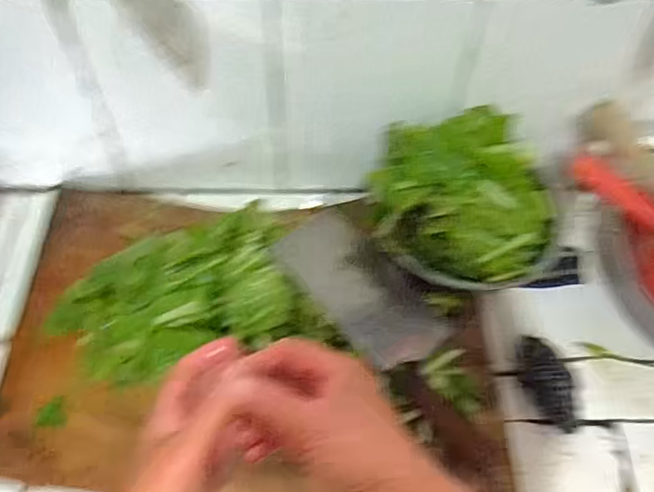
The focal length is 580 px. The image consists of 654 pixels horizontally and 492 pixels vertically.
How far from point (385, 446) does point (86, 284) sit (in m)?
0.40

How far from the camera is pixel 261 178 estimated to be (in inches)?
29.03

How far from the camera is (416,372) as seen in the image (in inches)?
22.16

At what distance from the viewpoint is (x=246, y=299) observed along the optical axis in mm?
564

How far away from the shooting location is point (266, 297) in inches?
22.33

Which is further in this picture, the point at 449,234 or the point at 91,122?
the point at 91,122

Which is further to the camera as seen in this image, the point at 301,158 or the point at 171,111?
the point at 301,158

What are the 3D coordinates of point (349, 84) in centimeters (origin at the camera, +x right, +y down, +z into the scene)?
(2.5, -17.5, 62.4)

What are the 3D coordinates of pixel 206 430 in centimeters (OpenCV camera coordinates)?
(-7.0, 10.7, 33.3)

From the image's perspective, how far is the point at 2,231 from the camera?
2.387 feet

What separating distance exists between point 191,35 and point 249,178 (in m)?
0.21

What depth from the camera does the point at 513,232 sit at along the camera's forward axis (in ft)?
1.92

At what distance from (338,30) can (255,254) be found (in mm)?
240

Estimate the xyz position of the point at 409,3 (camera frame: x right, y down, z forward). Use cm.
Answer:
(7.8, -22.9, 54.5)

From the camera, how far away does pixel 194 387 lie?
0.38 m

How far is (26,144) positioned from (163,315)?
0.32 m

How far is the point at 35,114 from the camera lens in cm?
65.8

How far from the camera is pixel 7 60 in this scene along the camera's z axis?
60.1cm

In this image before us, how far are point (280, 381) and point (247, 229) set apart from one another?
0.34 metres

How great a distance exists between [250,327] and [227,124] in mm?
251

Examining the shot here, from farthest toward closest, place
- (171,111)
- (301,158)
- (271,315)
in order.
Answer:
1. (301,158)
2. (171,111)
3. (271,315)

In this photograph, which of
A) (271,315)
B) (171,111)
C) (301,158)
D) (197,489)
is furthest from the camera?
(301,158)

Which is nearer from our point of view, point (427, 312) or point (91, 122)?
point (427, 312)
